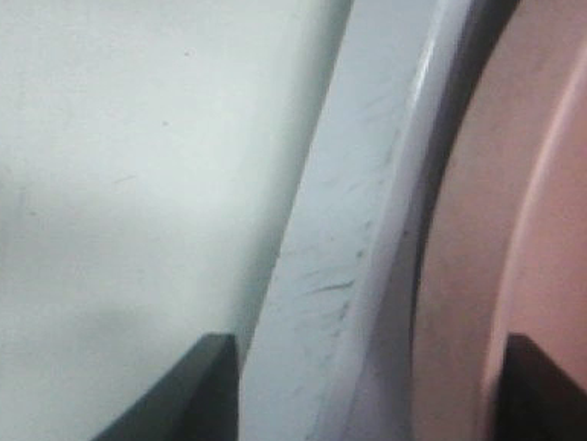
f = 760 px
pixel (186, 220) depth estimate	176 mm
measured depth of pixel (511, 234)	106 mm
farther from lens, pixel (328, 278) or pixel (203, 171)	pixel (203, 171)
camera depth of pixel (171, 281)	178 mm
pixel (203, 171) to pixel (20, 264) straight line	42 mm
